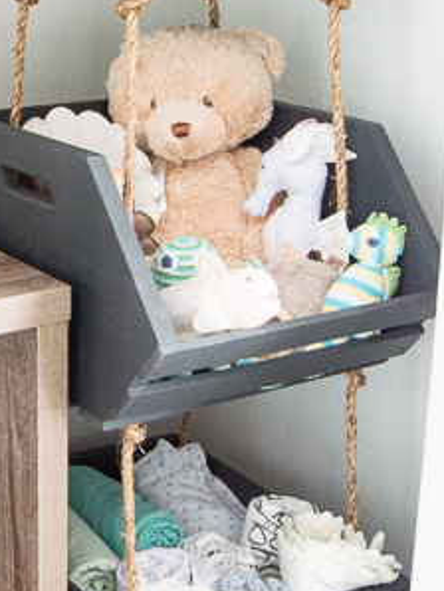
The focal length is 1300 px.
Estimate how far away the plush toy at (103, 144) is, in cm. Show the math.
Edges: (27, 119), (159, 220)
Physical size ≈ 19.1 cm
Size in the image = √((159 − 27)² + (220 − 119)²) = 166 px
Distance from the camera = focal length × physical size ÷ size in the image = 1300 × 19.1 ÷ 166 = 149.6 cm
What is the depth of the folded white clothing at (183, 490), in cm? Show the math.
Edges: (149, 450), (239, 541)
Physical size ≈ 15.7 cm
Size in the image = √((239 − 149)² + (541 − 450)²) = 128 px
Distance from the camera = focal length × physical size ÷ size in the image = 1300 × 15.7 ÷ 128 = 159.5 cm
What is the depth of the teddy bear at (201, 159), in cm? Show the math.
Edges: (246, 29), (229, 264)
Physical size ≈ 27.2 cm
Size in the image = √((246 − 229)² + (264 − 29)²) = 236 px
Distance from the camera = focal length × physical size ÷ size in the image = 1300 × 27.2 ÷ 236 = 149.8 cm
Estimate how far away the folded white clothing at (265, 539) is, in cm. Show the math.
Edges: (303, 500), (260, 573)
Physical size ≈ 9.6 cm
Size in the image = √((303 − 260)² + (573 − 500)²) = 85 px
Distance from the camera = focal length × physical size ÷ size in the image = 1300 × 9.6 ÷ 85 = 146.8 cm
